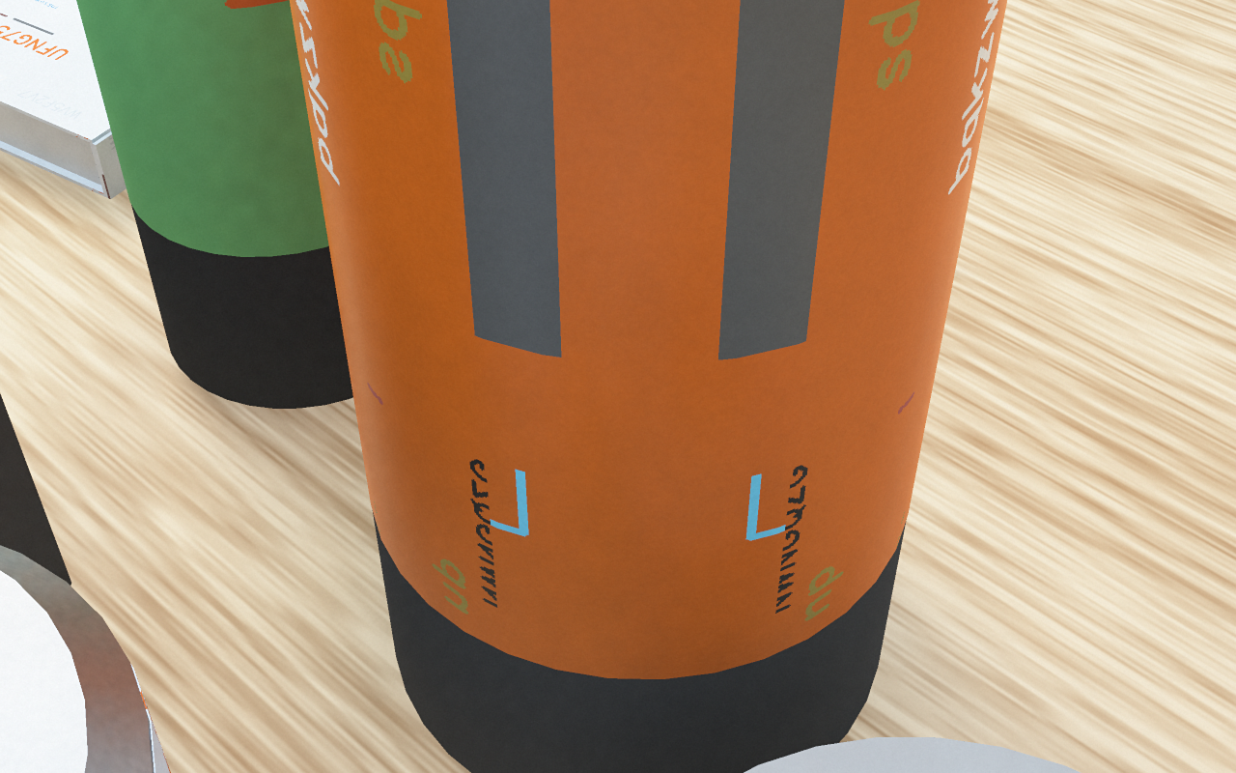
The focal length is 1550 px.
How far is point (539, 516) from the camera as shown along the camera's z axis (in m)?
0.202

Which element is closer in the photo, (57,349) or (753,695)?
(753,695)

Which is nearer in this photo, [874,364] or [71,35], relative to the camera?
[874,364]

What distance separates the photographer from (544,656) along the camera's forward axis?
223 millimetres

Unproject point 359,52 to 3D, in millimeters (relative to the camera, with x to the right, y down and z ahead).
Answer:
(-28, -36, 167)

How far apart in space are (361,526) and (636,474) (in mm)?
117

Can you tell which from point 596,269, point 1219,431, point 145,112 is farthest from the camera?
point 1219,431

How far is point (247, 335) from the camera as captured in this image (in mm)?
307

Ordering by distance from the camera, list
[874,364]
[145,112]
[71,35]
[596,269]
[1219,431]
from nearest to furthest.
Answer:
[596,269]
[874,364]
[145,112]
[1219,431]
[71,35]

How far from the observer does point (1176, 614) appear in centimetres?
28.2

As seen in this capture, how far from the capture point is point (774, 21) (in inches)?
5.96

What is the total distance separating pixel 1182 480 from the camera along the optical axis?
0.306 m

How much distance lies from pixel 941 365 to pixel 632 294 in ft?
0.559

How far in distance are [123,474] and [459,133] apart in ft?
0.556

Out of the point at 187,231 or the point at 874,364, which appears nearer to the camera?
the point at 874,364

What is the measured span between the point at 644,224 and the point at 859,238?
27 mm

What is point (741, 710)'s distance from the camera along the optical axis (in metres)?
0.233

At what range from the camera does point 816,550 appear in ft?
0.701

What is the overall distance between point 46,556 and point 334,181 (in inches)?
4.75

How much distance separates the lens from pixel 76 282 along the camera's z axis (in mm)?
350

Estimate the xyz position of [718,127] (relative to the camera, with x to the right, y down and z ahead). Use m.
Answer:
(0.010, -0.026, 0.159)

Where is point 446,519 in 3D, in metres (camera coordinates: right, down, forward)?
(-0.023, 0.018, 0.213)

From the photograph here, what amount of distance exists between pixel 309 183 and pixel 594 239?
0.424ft
